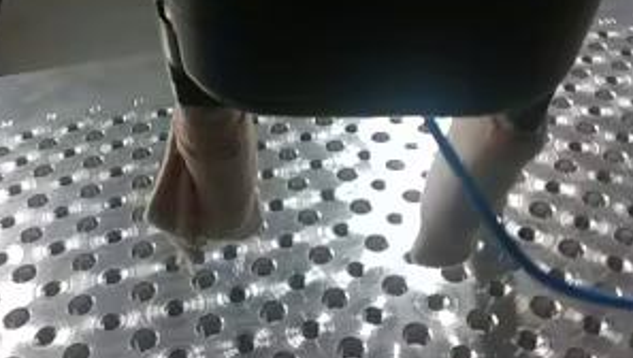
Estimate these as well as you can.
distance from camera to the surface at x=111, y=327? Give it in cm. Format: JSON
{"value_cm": 20.5}
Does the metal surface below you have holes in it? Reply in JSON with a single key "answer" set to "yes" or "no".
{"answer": "yes"}
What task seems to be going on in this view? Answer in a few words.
Possibly handling a blue cable
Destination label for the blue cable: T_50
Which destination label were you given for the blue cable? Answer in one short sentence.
The destination label for the blue cable is T_50.
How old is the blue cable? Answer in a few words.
Can't tell from the photo
